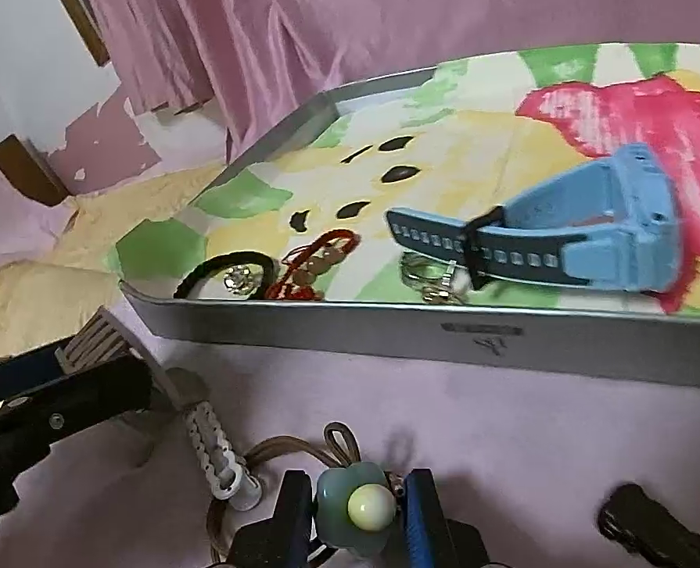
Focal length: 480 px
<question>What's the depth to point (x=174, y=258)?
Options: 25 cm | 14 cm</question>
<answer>25 cm</answer>
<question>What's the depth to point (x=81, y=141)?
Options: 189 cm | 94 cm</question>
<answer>189 cm</answer>
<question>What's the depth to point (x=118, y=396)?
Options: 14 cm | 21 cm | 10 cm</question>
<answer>14 cm</answer>
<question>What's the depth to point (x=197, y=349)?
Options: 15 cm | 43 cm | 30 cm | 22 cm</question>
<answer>22 cm</answer>
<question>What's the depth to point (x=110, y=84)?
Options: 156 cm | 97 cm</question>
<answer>156 cm</answer>
